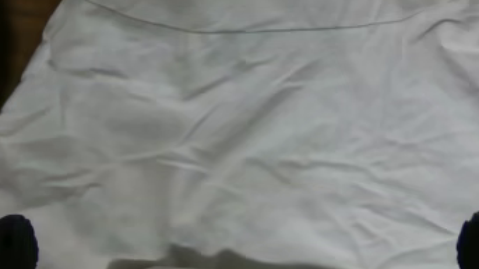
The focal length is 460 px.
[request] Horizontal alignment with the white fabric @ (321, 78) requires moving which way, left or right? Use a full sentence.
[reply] To grasp the white fabric @ (321, 78), the jaws have to slide right.
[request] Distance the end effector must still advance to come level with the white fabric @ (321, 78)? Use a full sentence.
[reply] Only counting the approach direction, the white fabric @ (321, 78) is forward of the fingertip plane by 0.153 m.
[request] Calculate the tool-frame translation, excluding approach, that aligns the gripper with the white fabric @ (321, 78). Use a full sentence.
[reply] Aligning the claw with the white fabric @ (321, 78) in gripper coordinates takes 0.040 m to the right and 0.038 m down.
